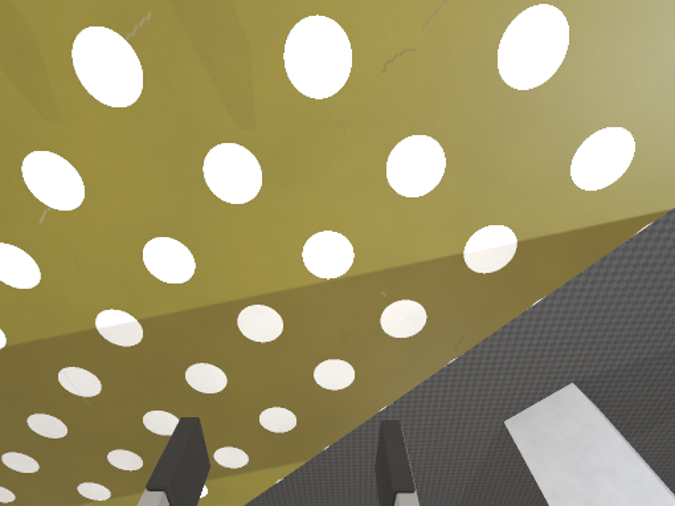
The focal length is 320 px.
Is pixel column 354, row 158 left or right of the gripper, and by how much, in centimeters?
right 2.1 cm

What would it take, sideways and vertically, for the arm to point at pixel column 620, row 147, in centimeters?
right 11.3 cm / up 8.2 cm

